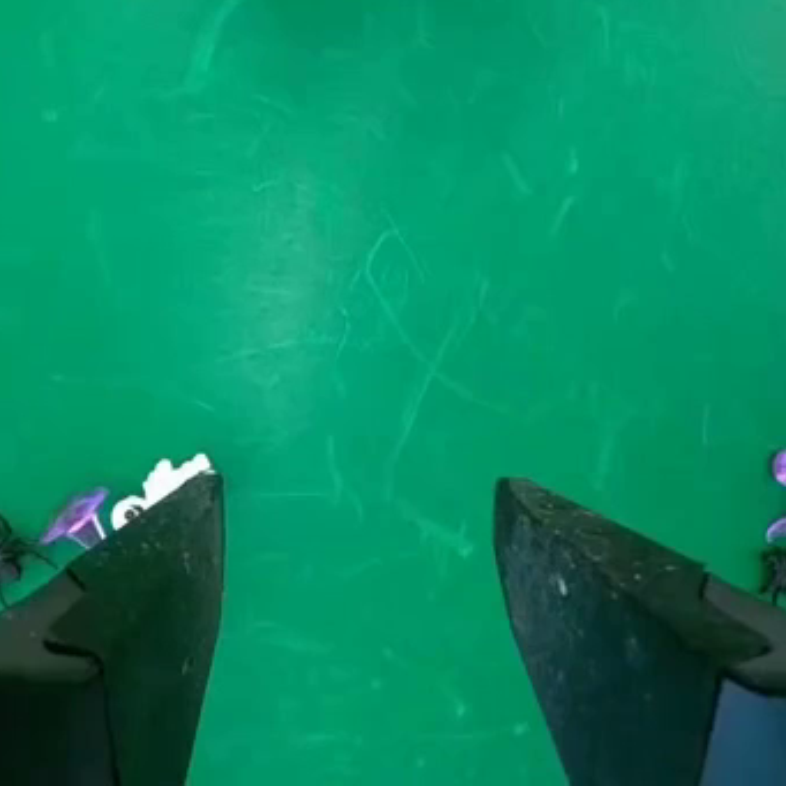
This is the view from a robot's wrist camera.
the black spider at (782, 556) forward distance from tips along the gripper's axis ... 16.3 centimetres
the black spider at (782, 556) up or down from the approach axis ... down
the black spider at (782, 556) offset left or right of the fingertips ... right by 18.9 centimetres
